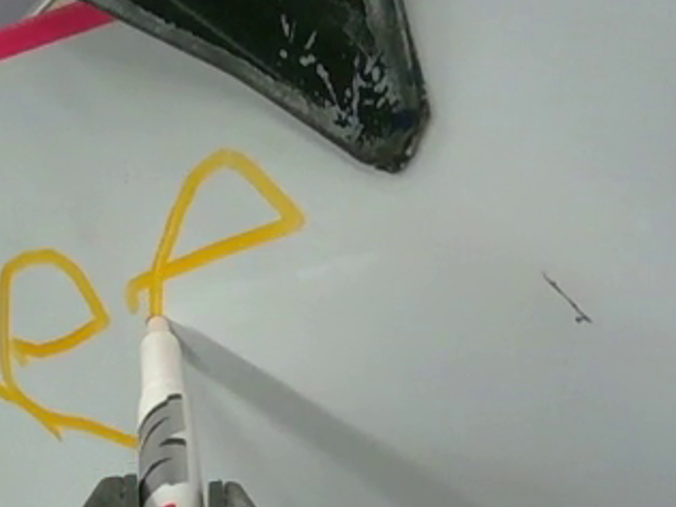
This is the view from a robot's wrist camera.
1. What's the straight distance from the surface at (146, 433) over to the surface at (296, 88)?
59 mm
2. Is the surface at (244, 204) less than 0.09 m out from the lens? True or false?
False
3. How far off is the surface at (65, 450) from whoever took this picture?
197 mm
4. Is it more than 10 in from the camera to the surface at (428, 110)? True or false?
False
